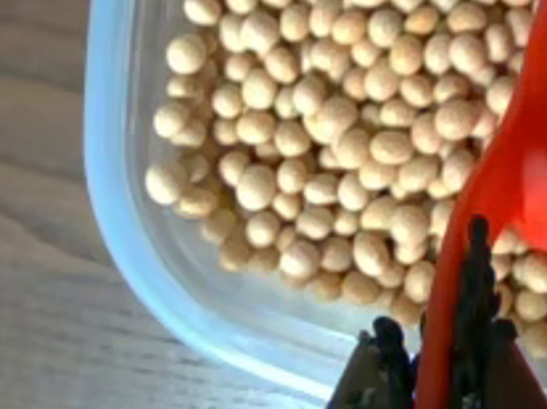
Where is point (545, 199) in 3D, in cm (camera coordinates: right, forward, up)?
(4.2, 12.8, 0.1)

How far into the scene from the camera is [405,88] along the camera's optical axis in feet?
0.48

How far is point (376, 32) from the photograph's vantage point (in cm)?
14.5

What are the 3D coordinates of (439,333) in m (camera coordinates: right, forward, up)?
(0.017, 0.088, -0.013)

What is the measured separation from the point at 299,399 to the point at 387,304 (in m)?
0.09

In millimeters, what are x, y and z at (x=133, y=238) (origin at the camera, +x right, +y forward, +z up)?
(-23, 155, -5)

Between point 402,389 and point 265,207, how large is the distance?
8.0 cm

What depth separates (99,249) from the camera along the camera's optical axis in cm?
24.9

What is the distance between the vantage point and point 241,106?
0.510 ft

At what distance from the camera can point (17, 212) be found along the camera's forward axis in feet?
0.84

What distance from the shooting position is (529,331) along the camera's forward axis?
14.8 centimetres

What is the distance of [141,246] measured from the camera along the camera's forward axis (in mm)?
155

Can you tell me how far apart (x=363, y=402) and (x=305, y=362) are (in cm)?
7.3

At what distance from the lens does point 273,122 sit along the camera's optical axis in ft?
0.51

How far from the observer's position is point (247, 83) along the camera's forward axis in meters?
0.15
